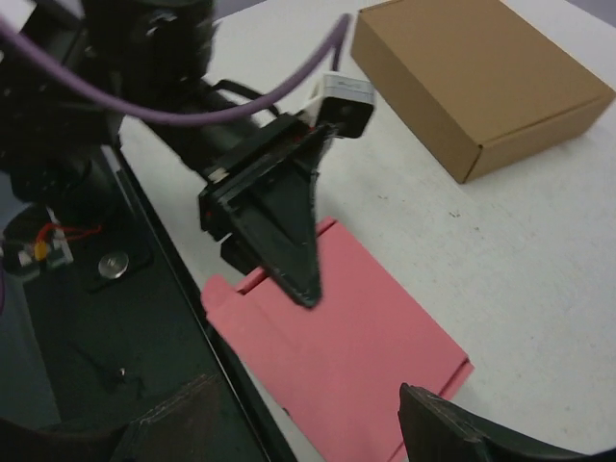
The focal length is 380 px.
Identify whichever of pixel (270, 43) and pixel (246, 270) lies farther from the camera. pixel (270, 43)
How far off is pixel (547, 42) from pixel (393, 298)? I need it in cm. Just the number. 36.6
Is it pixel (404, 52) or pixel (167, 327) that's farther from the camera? pixel (404, 52)
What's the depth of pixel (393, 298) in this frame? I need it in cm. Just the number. 22.2
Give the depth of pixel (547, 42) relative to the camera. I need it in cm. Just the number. 40.2
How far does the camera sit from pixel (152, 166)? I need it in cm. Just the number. 41.8
